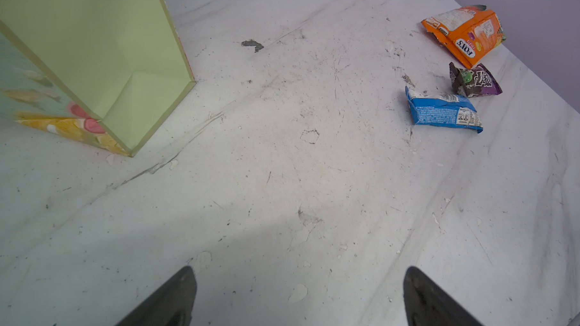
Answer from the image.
### depth of the dark bar wrapper at <475, 83>
(A) 53 cm
(B) 34 cm
B

### Estimate the sideways and vertical offset of the dark bar wrapper at <475, 83> from the gripper's line of sight.
(A) 28 cm right, 3 cm down
(B) 28 cm left, 3 cm up
(C) 28 cm right, 3 cm up
(D) 28 cm left, 3 cm down
C

### Compute the x-y correction (gripper frame, no approach) needed to point the gripper at the small blue packet.
(A) 22 cm right, 0 cm up
(B) 22 cm left, 0 cm up
A

